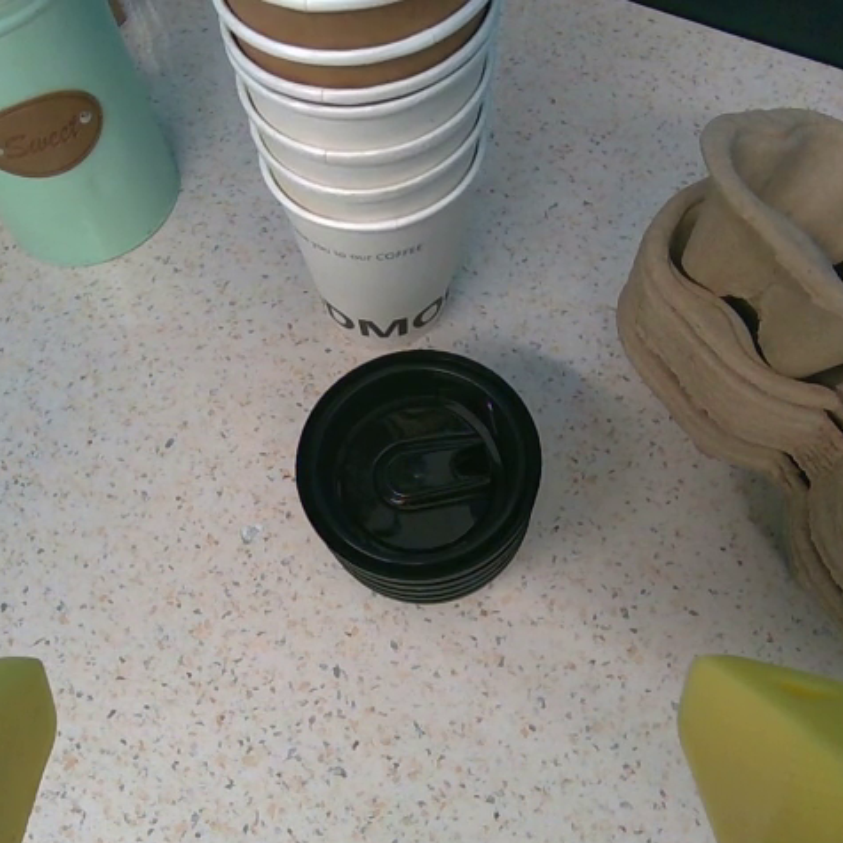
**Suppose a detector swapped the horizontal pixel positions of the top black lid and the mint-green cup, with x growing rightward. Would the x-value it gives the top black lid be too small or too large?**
too small

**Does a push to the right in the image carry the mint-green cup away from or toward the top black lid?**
toward

